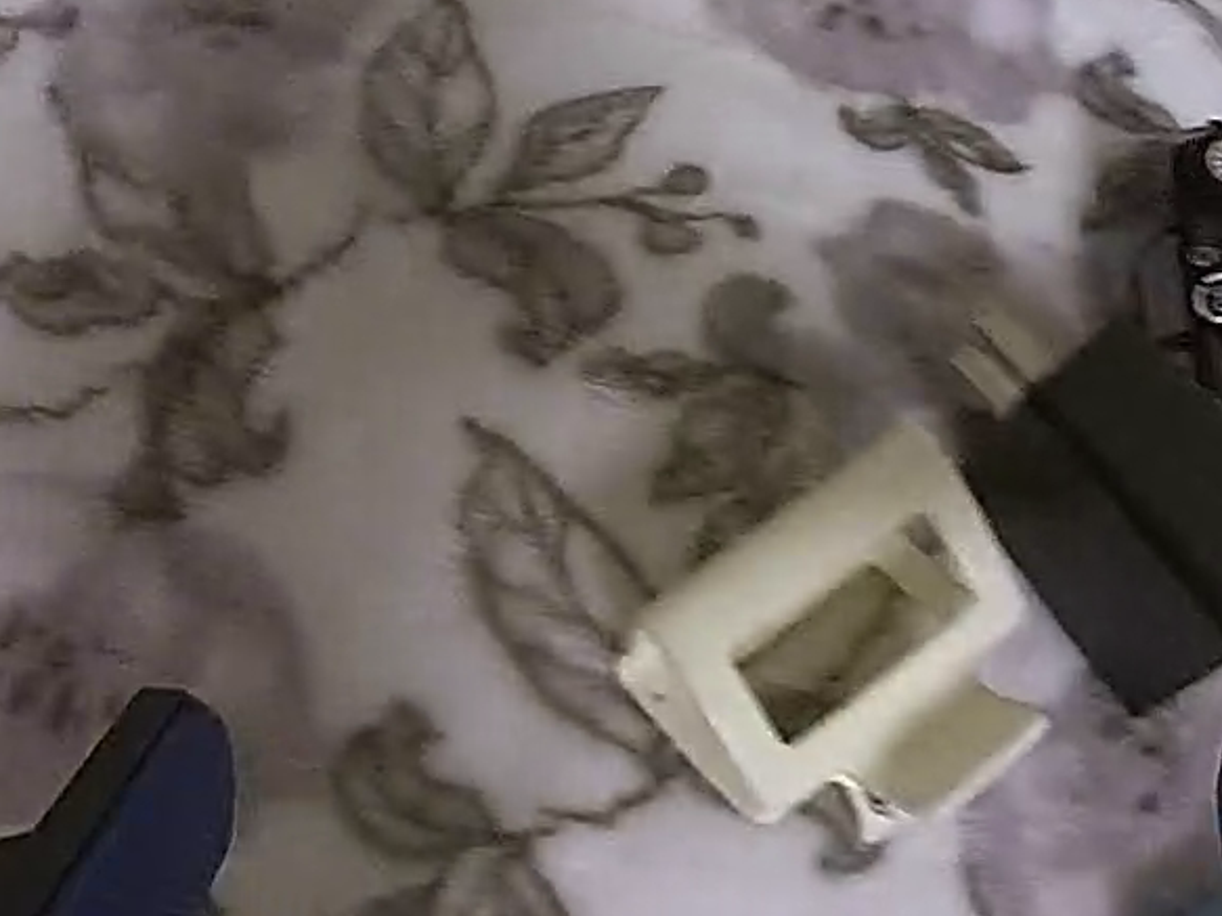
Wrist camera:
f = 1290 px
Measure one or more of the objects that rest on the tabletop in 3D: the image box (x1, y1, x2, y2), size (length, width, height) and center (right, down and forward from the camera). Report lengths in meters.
1. cream plastic part: [618, 426, 1044, 830]; [0.053, 0.046, 0.029]; [0.033, 0.032, 0.179] m

